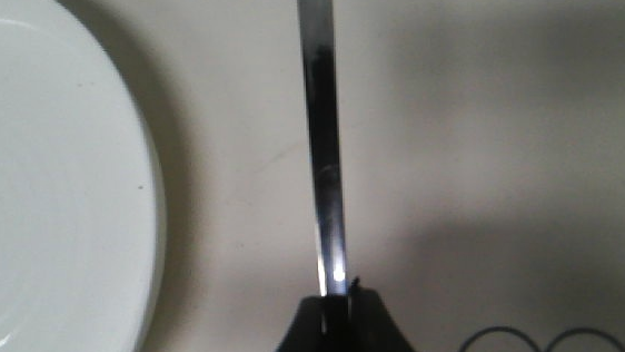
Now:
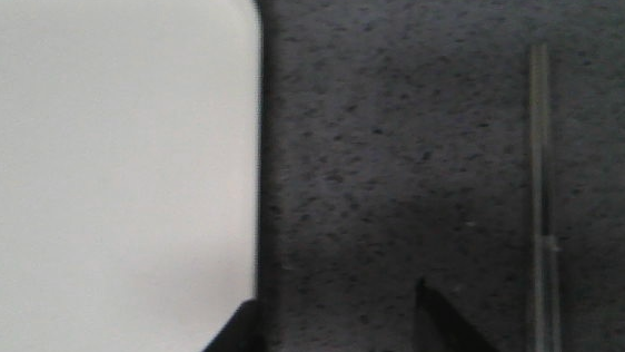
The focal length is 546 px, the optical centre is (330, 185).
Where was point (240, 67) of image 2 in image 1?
out of view
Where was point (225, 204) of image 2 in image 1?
out of view
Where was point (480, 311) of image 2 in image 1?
out of view
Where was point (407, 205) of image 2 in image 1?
out of view
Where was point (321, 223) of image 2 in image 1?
out of view
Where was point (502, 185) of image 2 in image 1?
out of view
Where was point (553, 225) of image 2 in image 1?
out of view
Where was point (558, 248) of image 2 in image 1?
out of view
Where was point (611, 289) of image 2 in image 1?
out of view
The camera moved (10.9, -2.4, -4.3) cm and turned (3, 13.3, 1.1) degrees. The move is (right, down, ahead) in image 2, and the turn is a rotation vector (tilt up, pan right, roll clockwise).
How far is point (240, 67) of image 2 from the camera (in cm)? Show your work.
Same point in image 1: out of view, so can't triangulate
Depth ≈ 21.3 cm
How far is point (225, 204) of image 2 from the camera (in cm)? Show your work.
Same point in image 1: out of view, so can't triangulate
Depth ≈ 21.0 cm
